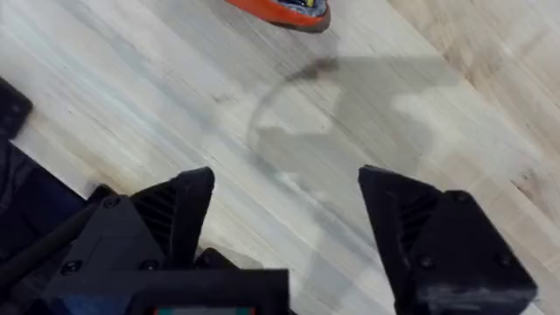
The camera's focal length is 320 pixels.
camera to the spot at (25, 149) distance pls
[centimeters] 43.7 cm
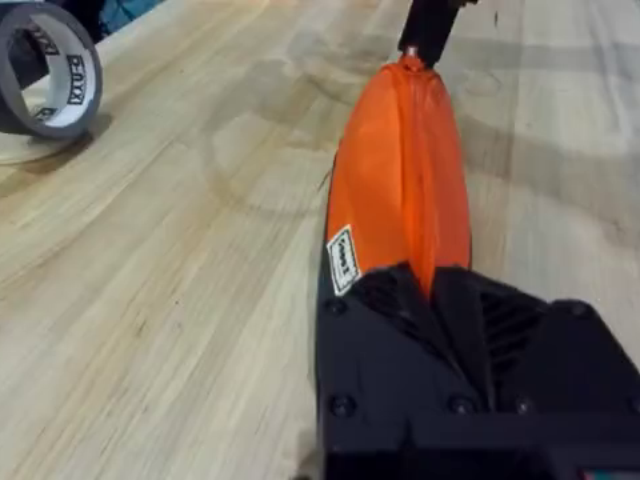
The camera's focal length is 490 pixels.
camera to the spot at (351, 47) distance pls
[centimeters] 55.3 cm
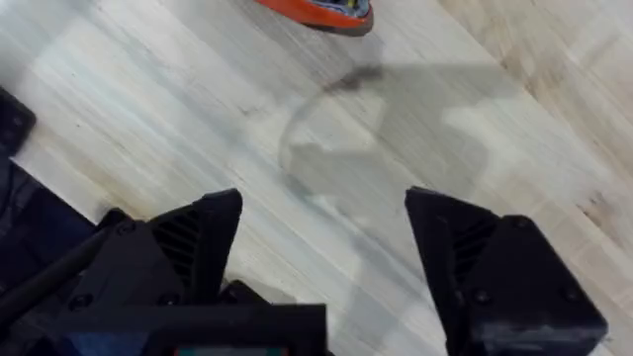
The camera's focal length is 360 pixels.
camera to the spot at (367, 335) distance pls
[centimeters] 45.9 cm
